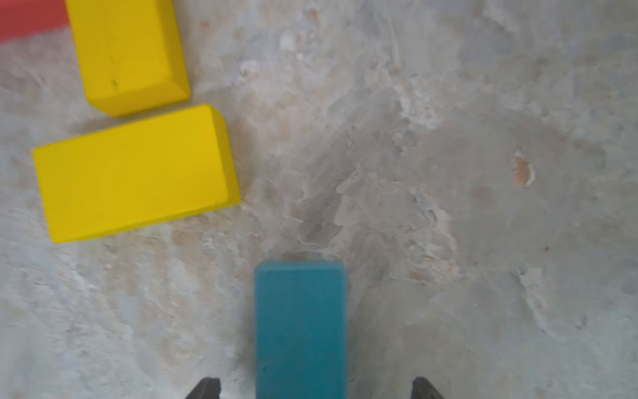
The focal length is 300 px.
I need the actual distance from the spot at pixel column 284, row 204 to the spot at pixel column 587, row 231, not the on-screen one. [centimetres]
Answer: Roughly 10.9 cm in a straight line.
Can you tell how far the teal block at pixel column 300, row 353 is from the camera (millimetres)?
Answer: Close to 91 mm.
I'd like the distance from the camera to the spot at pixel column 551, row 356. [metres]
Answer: Maybe 0.106 m.
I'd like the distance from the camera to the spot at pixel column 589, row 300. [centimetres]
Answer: Depth: 10.7 cm.
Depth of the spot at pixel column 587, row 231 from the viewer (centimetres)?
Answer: Roughly 10.8 cm from the viewpoint.
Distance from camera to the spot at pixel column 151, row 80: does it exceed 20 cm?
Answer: No
